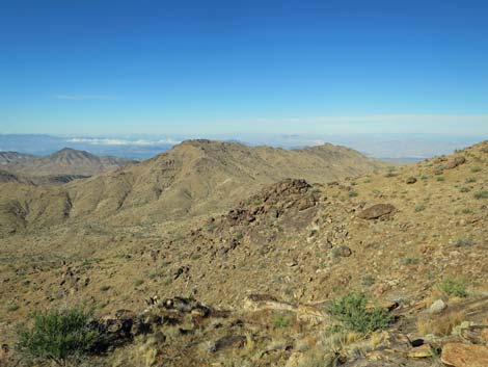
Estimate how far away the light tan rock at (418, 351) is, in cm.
538.3
